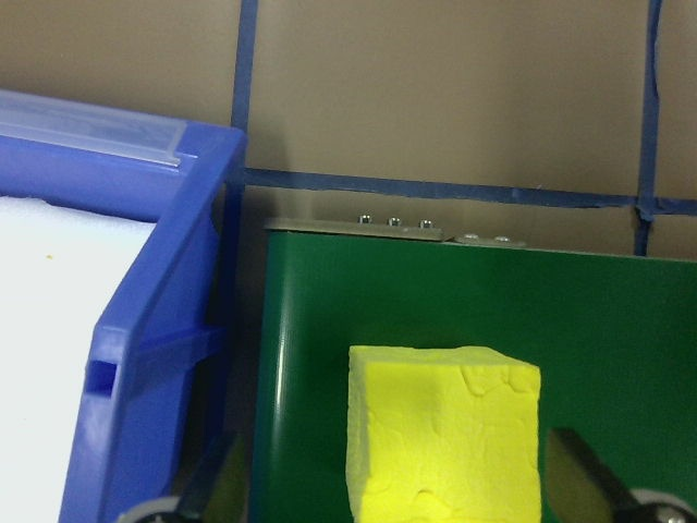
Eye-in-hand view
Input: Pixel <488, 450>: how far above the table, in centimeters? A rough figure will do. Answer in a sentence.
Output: It's 12 cm up.
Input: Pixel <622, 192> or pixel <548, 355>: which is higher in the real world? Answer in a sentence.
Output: Pixel <548, 355> is higher.
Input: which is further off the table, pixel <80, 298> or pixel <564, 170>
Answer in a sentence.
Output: Pixel <80, 298> is higher.
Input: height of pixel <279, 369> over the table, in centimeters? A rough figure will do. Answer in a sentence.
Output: Its height is 7 cm.
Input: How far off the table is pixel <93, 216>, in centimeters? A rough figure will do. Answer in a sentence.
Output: Its height is 3 cm.
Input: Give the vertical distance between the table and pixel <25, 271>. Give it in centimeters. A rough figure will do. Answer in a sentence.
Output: Its height is 3 cm.
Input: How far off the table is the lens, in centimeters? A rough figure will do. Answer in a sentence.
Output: It's 29 cm up.
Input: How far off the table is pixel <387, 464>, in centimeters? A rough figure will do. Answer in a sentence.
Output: Its height is 13 cm.
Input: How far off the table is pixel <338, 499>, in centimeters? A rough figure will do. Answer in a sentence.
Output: It's 7 cm up.
